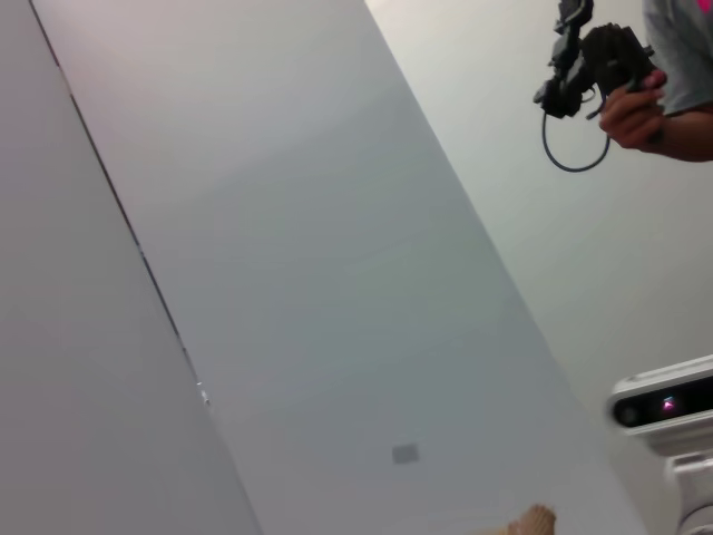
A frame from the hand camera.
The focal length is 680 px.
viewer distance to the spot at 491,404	31.2 inches
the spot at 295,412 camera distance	33.6 inches
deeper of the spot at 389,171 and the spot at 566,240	the spot at 566,240
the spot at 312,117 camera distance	34.1 inches
